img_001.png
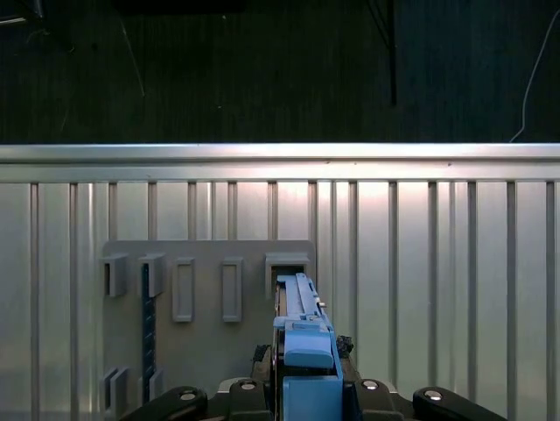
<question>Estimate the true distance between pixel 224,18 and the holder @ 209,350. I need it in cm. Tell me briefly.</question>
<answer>Roughly 114.5 cm in a straight line.</answer>
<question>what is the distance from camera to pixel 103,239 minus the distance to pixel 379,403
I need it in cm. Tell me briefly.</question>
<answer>About 24.0 cm.</answer>
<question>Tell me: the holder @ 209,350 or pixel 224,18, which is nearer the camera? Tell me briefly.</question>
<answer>The holder @ 209,350 is nearer the lens.</answer>
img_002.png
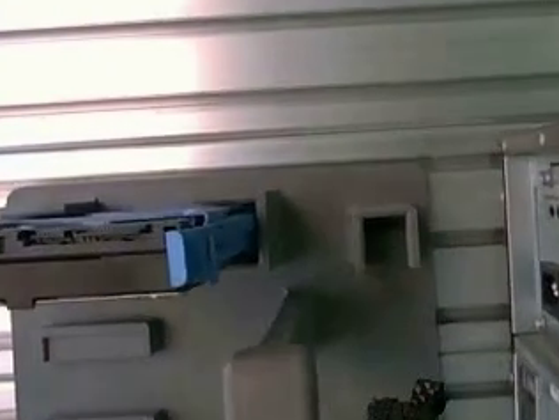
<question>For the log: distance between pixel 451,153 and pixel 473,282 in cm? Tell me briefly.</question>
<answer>Best guess: 6.8 cm.</answer>
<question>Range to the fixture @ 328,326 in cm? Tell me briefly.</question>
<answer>Roughly 36.5 cm.</answer>
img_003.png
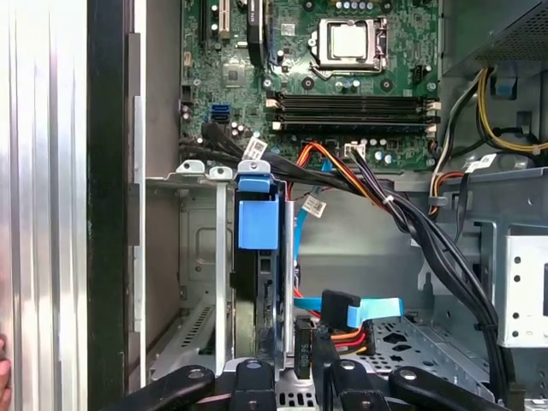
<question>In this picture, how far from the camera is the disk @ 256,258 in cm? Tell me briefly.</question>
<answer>About 18.9 cm.</answer>
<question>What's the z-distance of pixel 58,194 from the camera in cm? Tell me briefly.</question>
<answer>Around 33.9 cm.</answer>
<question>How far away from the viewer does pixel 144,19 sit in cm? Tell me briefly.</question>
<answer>I'd estimate 17.1 cm.</answer>
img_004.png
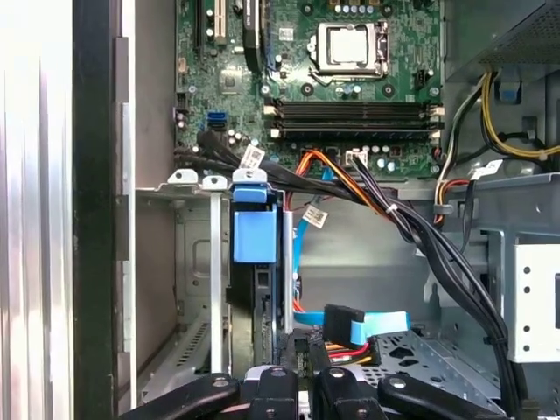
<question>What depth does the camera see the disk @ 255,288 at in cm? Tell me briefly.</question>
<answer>The depth is 18.4 cm.</answer>
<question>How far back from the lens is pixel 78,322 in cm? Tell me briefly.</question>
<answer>Looks like 16.0 cm.</answer>
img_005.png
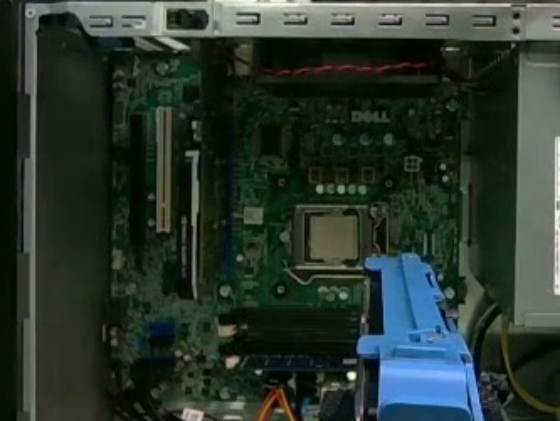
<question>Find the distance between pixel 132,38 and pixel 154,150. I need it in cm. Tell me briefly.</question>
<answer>approx 15.8 cm</answer>
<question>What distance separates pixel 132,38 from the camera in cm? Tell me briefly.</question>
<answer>The depth is 32.3 cm.</answer>
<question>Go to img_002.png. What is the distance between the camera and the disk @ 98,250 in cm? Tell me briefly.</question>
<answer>It's about 22.1 cm away.</answer>
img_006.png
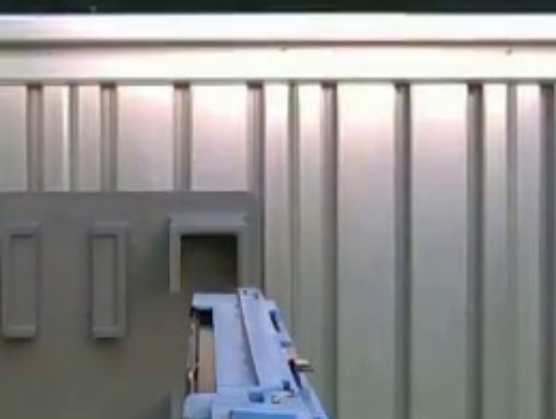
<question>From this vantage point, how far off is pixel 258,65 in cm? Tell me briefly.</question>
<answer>45.4 cm.</answer>
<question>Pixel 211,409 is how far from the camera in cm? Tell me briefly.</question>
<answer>Pixel 211,409 sits about 15.2 cm away.</answer>
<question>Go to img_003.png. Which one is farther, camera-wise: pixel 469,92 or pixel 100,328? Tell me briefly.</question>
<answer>Pixel 469,92 is the farther one.</answer>
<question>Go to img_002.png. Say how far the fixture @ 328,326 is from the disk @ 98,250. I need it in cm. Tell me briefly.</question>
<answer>roughly 17.1 cm</answer>
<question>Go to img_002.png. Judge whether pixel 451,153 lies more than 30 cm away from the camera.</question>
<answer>yes</answer>
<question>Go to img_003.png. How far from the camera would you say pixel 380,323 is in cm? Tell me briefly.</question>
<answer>32.7 cm, roughly.</answer>
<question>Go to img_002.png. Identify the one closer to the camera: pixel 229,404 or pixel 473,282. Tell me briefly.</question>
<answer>Pixel 229,404, by the look of it.</answer>
